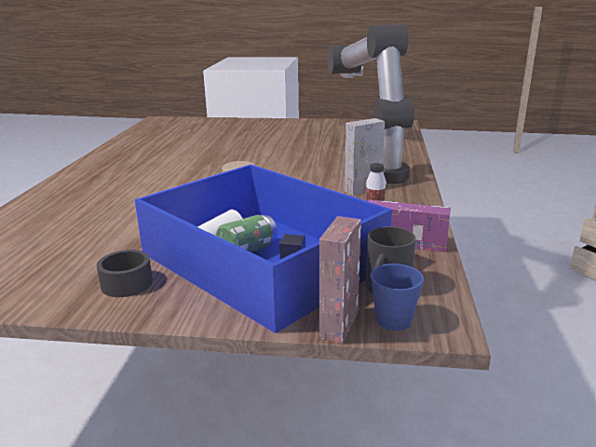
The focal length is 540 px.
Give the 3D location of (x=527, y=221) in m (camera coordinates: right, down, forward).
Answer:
(1.167, -0.012, 2.746)

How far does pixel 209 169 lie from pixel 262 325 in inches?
32.58

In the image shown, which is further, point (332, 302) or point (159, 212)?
point (159, 212)

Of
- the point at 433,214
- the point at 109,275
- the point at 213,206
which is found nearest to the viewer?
the point at 109,275

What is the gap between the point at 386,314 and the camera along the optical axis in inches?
33.16

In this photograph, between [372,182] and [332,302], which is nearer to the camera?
[332,302]

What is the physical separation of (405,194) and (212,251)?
651 millimetres

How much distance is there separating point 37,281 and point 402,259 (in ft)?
2.213

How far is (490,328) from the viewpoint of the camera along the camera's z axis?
191.6 cm

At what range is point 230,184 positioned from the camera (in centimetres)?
121.8

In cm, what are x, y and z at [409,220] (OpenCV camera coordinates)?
(22.4, -0.7, 108.8)

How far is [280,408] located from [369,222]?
84.2 cm

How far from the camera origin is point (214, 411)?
61.76 inches

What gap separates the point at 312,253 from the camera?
863 millimetres

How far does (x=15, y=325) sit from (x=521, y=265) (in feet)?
6.645

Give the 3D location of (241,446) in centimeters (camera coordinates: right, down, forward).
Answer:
(-15.1, 59.8, 144.8)

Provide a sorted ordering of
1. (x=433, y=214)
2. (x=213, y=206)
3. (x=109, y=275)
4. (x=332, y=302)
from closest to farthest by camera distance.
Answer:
(x=332, y=302) → (x=109, y=275) → (x=433, y=214) → (x=213, y=206)

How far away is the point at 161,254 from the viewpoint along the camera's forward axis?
3.448 feet

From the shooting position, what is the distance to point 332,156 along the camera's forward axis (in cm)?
169.4

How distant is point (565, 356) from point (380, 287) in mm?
1255

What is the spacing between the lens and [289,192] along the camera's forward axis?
117.5 cm

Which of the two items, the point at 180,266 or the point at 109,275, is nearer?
the point at 109,275

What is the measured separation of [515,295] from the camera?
83.01 inches
